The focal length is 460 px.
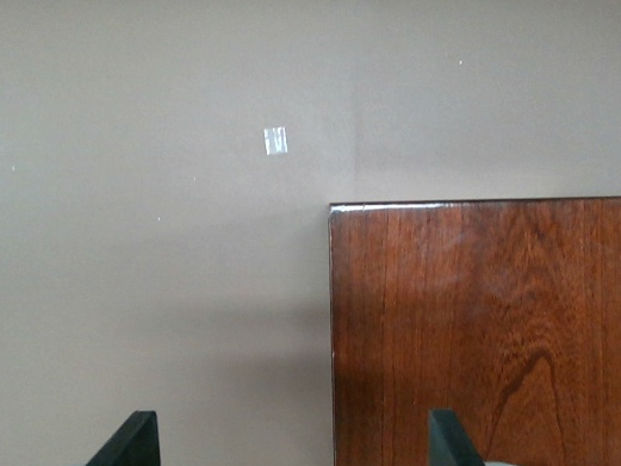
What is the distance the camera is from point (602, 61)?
53.0cm

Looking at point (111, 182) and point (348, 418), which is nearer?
point (348, 418)

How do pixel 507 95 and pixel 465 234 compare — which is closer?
pixel 465 234

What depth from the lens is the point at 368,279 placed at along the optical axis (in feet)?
1.109

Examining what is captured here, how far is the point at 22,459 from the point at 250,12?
61.8cm

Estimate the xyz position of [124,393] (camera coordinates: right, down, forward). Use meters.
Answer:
(-0.232, 0.201, 0.563)

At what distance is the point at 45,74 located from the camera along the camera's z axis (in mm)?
544

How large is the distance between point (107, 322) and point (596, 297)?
1.687ft

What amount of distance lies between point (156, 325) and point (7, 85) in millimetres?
331

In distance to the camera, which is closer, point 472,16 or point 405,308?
point 405,308

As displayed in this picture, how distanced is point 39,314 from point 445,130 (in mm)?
535

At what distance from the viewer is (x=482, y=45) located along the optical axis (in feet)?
1.744

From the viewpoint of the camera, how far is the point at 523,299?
0.337 metres

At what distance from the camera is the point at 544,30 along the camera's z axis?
20.85 inches

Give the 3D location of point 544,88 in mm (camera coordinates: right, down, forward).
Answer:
(267, -164, 533)

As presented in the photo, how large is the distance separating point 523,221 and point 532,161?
240mm

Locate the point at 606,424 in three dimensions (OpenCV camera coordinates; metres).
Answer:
(0.226, 0.146, 0.341)

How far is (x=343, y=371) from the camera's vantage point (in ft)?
1.124

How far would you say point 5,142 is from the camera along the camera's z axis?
54.9cm

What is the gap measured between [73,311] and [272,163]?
0.995 feet

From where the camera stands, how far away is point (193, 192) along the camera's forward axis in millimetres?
548
